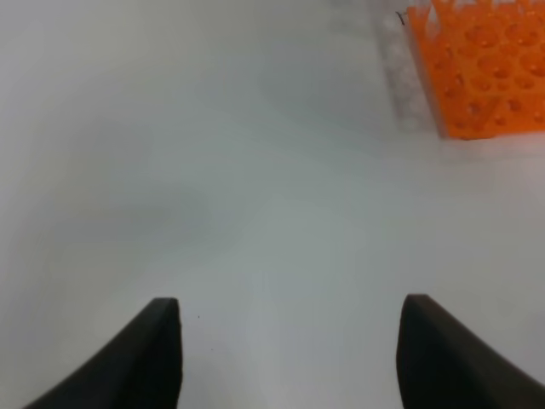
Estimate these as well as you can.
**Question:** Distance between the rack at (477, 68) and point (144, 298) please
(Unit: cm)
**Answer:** 32.5 centimeters

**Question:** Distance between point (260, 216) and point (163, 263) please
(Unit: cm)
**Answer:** 8.3 centimeters

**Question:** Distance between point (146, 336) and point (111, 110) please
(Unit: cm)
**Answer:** 39.4 centimeters

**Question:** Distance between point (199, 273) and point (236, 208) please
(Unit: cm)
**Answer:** 6.2 centimeters

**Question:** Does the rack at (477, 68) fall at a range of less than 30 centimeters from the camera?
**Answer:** No

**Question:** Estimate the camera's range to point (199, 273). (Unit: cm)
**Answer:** 38.2 centimeters

